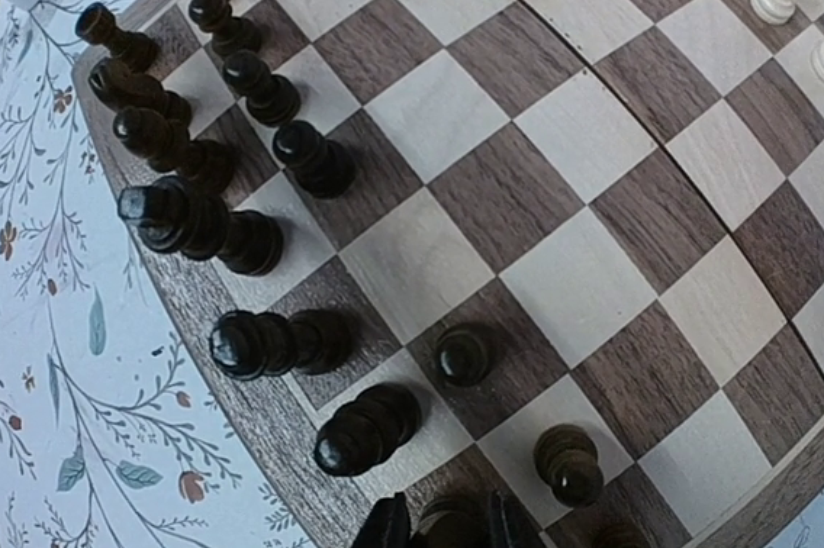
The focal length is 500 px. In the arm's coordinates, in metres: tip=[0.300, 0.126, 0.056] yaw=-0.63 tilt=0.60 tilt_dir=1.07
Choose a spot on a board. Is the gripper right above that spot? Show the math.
Board: pixel (615, 176)
Spot straight below the gripper: (445, 516)
Gap right in the picture: about 0.046 m
Gap up in the picture: about 0.078 m
Picture right, in the arm's axes = (cos(yaw), sin(yaw)) = (cos(-0.63), sin(-0.63)) = (0.808, -0.589)
Picture up, in the arm's axes = (-sin(yaw), cos(yaw)) = (0.589, 0.808)
Move = gap right * picture right + gap up * picture up = 0.046 * (0.808, -0.589) + 0.078 * (0.589, 0.808) = (0.083, 0.036) m
Target = tip + move = (0.300, 0.126) + (0.083, 0.036) = (0.383, 0.162) m
Length of the move = sqrt(0.083^2 + 0.036^2) = 0.090 m
Lined up (within 0.02 m)? 0.090 >= 0.02, so no
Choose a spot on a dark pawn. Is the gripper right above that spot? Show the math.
Dark pawn: pixel (563, 454)
Spot straight below the gripper: (445, 516)
Gap right in the picture: about 0.026 m
Gap up in the picture: about 0.010 m
Picture right, in the arm's axes = (cos(yaw), sin(yaw)) = (cos(-0.63), sin(-0.63)) = (0.808, -0.589)
Picture up, in the arm's axes = (-sin(yaw), cos(yaw)) = (0.589, 0.808)
Move = gap right * picture right + gap up * picture up = 0.026 * (0.808, -0.589) + 0.010 * (0.589, 0.808) = (0.027, -0.007) m
Target = tip + move = (0.300, 0.126) + (0.027, -0.007) = (0.327, 0.119) m
Length of the move = sqrt(0.027^2 + (-0.007)^2) = 0.028 m
Lined up (within 0.02 m)? 0.028 >= 0.02, so no
